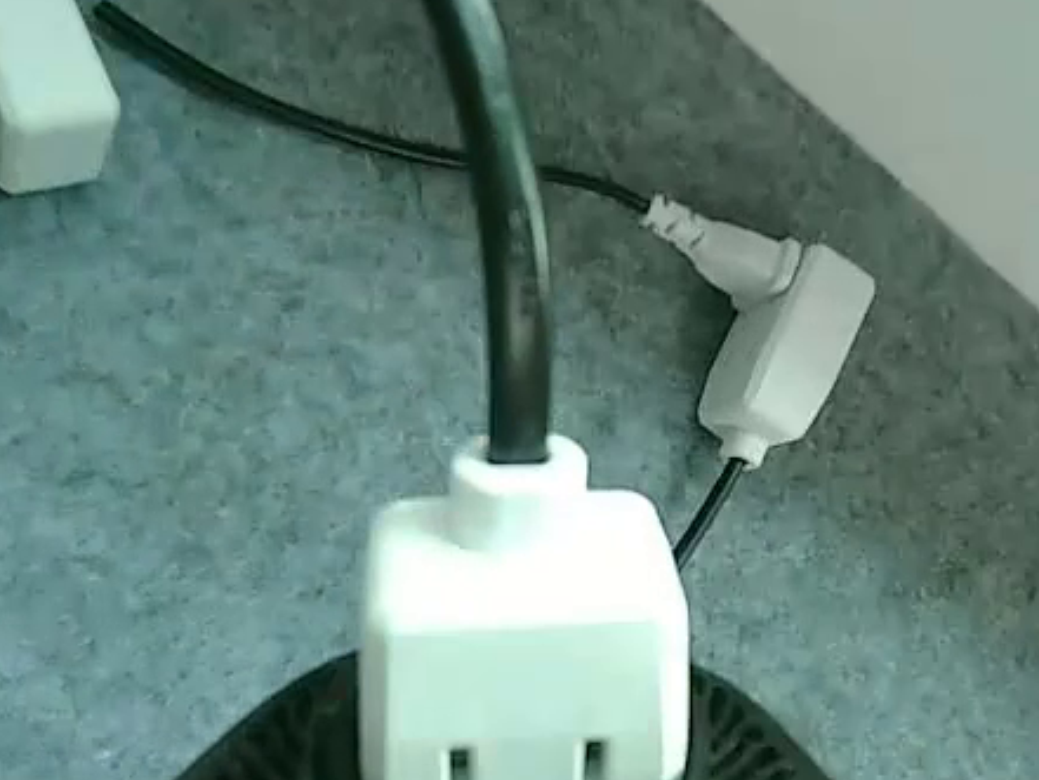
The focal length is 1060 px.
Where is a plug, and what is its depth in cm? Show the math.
Location: (788, 345)
Opposite edges: (731, 459), (835, 250)
Size in pixels = √((835 - 731)² + (459 - 250)²) = 233 px
Actual size ≈ 5.7 cm
Depth = focal length · actual size / size in pixels = 1060 · 5.7 / 233 = 25.9 cm
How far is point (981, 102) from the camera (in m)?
0.266
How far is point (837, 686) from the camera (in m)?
0.279
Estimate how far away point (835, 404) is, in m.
0.293
